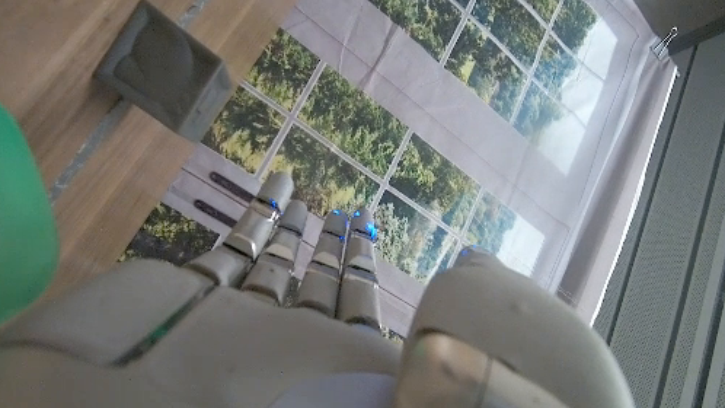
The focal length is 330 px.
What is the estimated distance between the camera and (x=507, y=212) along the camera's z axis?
0.703 m

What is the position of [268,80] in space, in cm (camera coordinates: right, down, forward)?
(-15.5, -18.5, 55.3)

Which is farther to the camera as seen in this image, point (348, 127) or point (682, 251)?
point (682, 251)

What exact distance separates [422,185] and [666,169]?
147.9 centimetres

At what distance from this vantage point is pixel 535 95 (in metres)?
0.760

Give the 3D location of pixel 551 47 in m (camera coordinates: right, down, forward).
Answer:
(0.438, -0.333, 0.793)

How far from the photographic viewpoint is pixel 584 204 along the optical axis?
2.560 ft

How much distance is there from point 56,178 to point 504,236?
701 mm

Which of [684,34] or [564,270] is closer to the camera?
[564,270]

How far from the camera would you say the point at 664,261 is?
4.123 ft

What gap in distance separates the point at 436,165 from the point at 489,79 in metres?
0.225

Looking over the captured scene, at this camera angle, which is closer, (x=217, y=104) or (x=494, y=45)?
(x=217, y=104)

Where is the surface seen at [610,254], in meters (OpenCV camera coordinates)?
(0.581, 0.111, 0.762)

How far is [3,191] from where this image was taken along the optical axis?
96 mm

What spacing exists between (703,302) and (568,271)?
79.2 cm

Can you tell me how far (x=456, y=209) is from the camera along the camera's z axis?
659 millimetres

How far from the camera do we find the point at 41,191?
0.359 ft

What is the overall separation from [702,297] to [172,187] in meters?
1.607

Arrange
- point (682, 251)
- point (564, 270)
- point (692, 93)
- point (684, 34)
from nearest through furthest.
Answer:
1. point (564, 270)
2. point (682, 251)
3. point (692, 93)
4. point (684, 34)

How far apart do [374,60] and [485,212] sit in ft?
1.164

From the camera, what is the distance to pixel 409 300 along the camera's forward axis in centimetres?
60.7

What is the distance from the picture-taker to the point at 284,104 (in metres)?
0.558

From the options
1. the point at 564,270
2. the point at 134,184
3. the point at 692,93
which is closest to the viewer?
the point at 134,184
